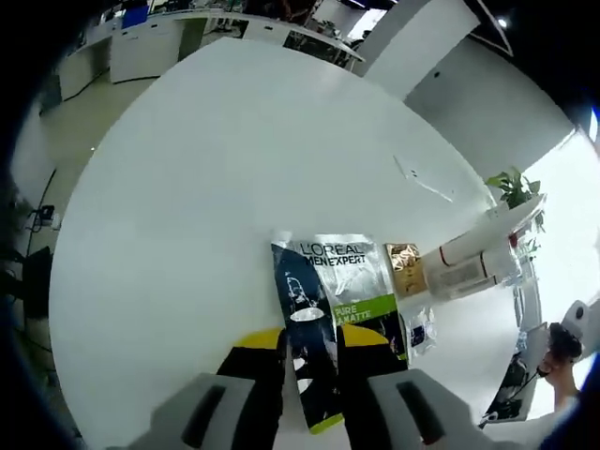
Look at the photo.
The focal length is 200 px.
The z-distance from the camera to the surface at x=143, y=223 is 11.6 cm.
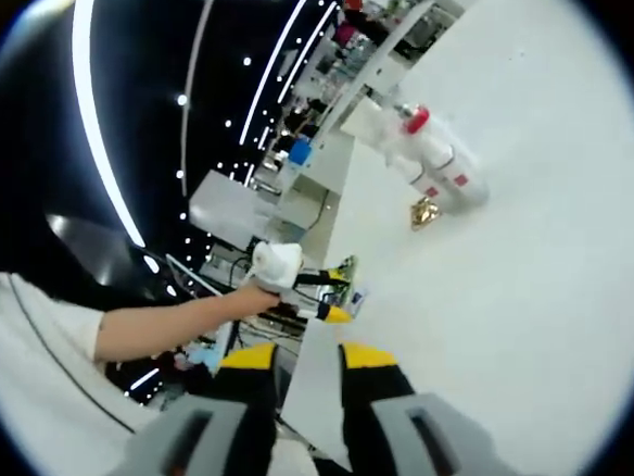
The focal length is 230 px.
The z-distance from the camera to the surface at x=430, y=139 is 20.8 cm.
